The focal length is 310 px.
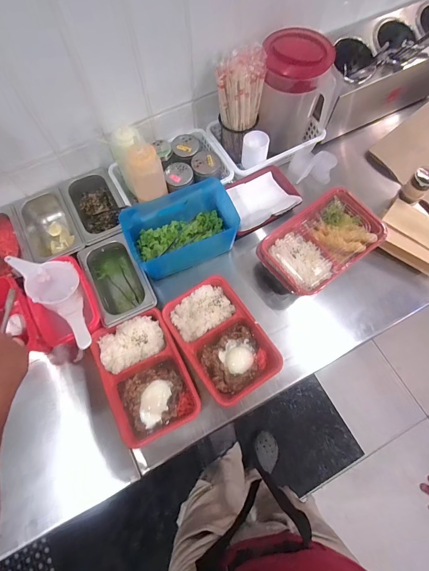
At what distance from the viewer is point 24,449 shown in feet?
1.989

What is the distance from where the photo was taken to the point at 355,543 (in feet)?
3.315

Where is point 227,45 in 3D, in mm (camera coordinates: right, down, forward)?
(26, -465, 590)

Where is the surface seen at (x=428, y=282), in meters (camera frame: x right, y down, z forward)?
(0.444, -0.006, 0.635)

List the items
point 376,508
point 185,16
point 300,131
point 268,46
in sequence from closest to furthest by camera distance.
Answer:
1. point 185,16
2. point 268,46
3. point 300,131
4. point 376,508

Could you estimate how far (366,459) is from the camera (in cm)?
117.6

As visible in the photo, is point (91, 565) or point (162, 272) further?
point (91, 565)

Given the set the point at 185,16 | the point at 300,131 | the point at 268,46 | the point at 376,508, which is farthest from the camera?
the point at 376,508

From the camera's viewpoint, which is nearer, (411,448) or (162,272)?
(162,272)

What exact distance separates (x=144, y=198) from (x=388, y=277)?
53.4cm

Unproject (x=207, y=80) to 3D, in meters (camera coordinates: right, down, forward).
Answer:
(-0.015, -0.423, 0.631)

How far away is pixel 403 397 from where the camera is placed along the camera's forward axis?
1.265 metres

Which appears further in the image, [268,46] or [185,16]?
[268,46]

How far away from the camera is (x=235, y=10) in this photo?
551 mm

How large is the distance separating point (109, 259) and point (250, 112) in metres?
0.419

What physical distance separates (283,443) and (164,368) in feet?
2.997

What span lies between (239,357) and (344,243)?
289mm

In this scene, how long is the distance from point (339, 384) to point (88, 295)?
1.116 metres

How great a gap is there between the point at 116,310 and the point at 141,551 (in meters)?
1.037

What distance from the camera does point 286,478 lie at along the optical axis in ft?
3.943

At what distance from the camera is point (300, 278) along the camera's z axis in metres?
0.554

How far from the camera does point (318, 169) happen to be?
71.7 cm

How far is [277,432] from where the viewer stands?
1.262 metres
